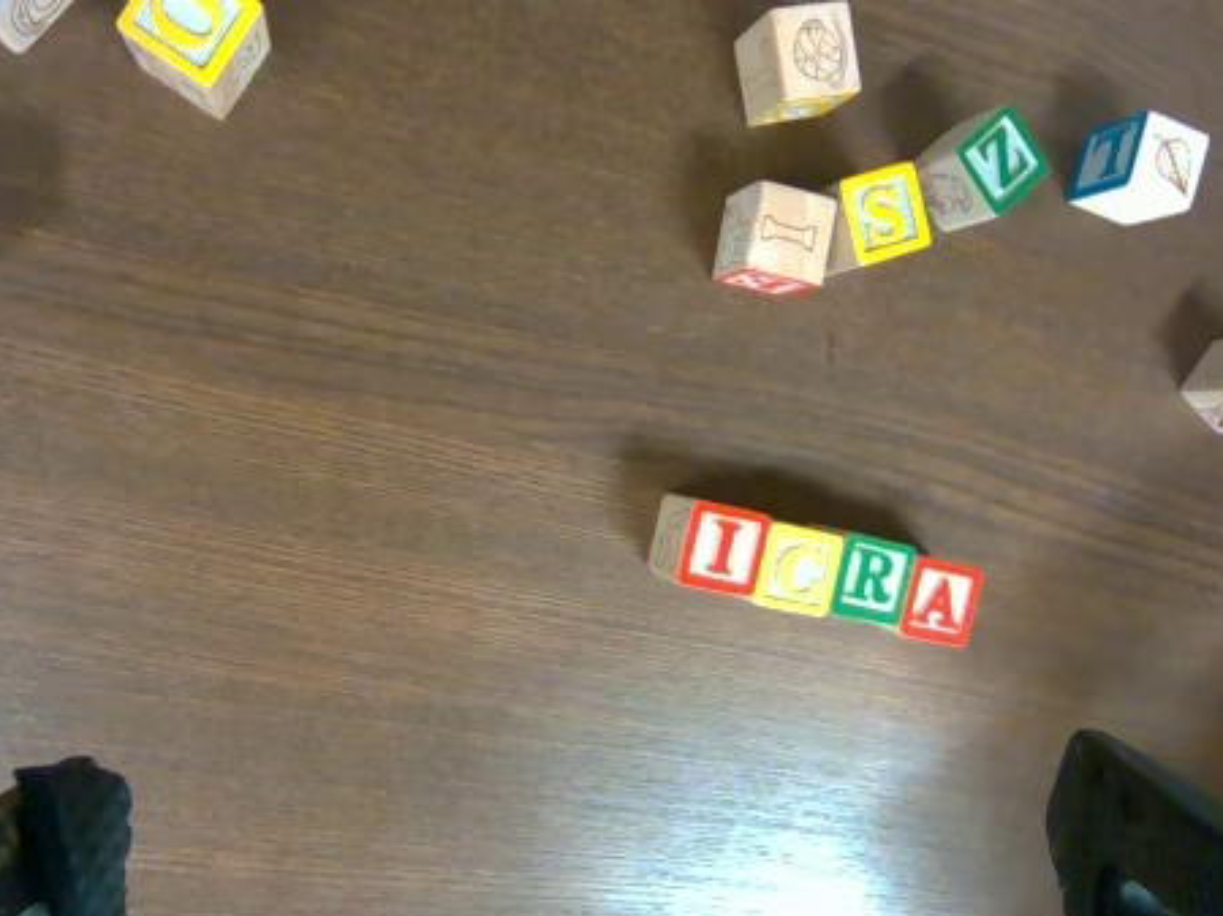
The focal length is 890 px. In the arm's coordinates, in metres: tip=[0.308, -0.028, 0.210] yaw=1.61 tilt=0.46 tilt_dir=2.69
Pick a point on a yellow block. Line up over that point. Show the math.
Yellow block: pixel (805, 553)
Spot straight below the gripper: (412, 551)
Gap right in the image ≈ 0.135 m
Gap up in the image ≈ 0.001 m
Image right, in the arm's axes = (cos(yaw), sin(yaw)) = (cos(1.61), sin(1.61)) = (-0.039, 0.999)
Image up, in the arm's axes = (-sin(yaw), cos(yaw)) = (-0.999, -0.039)
Move = gap right × image right + gap up × image up = 0.135 × (-0.039, 0.999) + 0.001 × (-0.999, -0.039) = (-0.006, 0.135) m
Target = tip + move = (0.308, -0.028) + (-0.006, 0.135) = (0.302, 0.107) m
Distance to move = √((-0.006)² + 0.135²) = 0.135 m
Already lined up (within 0.02 m)? 0.135 ≥ 0.02, so no
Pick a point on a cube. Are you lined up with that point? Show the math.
Cube: pixel (194, 39)
Spot straight below the gripper: (412, 551)
Gap right in the image ≈ -0.066 m
Gap up in the image ≈ 0.154 m
Image right, in the arm's axes = (cos(yaw), sin(yaw)) = (cos(1.61), sin(1.61)) = (-0.039, 0.999)
Image up, in the arm's axes = (-sin(yaw), cos(yaw)) = (-0.999, -0.039)
Move = gap right × image right + gap up × image up = -0.066 × (-0.039, 0.999) + 0.154 × (-0.999, -0.039) = (-0.151, -0.072) m
Target = tip + move = (0.308, -0.028) + (-0.151, -0.072) = (0.157, -0.100) m
Distance to move = √((-0.151)² + (-0.072)²) = 0.167 m
Lined up (within 0.02 m)? 0.167 ≥ 0.02, so no
